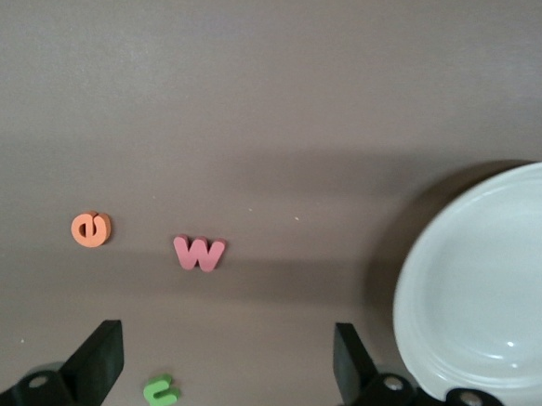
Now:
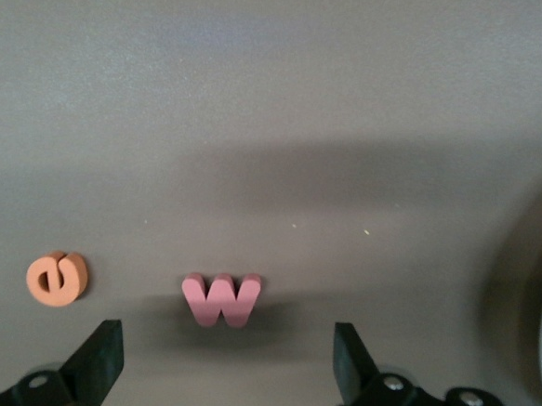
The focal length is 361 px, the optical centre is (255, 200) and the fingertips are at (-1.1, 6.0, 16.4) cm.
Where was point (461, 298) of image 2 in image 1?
[351, 272]
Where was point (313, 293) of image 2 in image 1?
[258, 255]
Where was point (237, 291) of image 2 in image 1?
[209, 248]
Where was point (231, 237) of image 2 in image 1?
[209, 213]
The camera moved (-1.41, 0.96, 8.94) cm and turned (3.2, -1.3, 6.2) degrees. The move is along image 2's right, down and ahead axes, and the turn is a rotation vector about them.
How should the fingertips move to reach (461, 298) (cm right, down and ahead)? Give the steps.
In image 1: (351, 272)
Lens distortion: small
Corrected for the turn = (351, 272) rotated by (-3.2, 1.3, -6.2) degrees = (370, 282)
Parallax in x = 370 − 461 = -91 px
Pixels from centre = 370 − 255 = 115 px
Depth = (focal length × move right − pixels from centre × move ahead) ÷ parallax = (361 × (-1.41) − 115 × 8.94) ÷ (-91) = (-509.01 − 1028.1) ÷ (-91) = -1537.11 ÷ (-91) = 16.9 cm
Right of the camera ≈ 9.8 cm
Down from the camera ≈ 4.7 cm
From the fingertips = (right, down, depth) − fingertips = (9.8, 4.7, 16.9) − (-1.1, 6.0, 16.4) = (10.9, -1.3, 0.5) cm
If I closed now, would that point be between the fingertips? no
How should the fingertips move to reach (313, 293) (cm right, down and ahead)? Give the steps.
In image 1: (258, 255)
Lens distortion: small
Corrected for the turn = (258, 255) rotated by (-3.2, 1.3, -6.2) degrees = (273, 275)
Parallax in x = 273 − 313 = -40 px
Pixels from centre = 273 − 255 = 18 px
Depth = (focal length × move right − pixels from centre × move ahead) ÷ parallax = (361 × (-1.41) − 18 × 8.94) ÷ (-40) = (-509.01 − 160.92) ÷ (-40) = -669.93 ÷ (-40) = 16.7 cm
Right of the camera = (x − centre x) × depth ÷ focal length = (313 − 255) × 16.7 ÷ 361 = 2.7 cm
Down from the camera = (y − centre y) × depth ÷ focal length = (293 − 200) × 16.7 ÷ 361 = 4.3 cm
From the fingertips = (right, down, depth) − fingertips = (2.7, 4.3, 16.7) − (-1.1, 6.0, 16.4) = (3.8, -1.7, 0.3) cm
If I closed now, would that point be between the fingertips? maybe
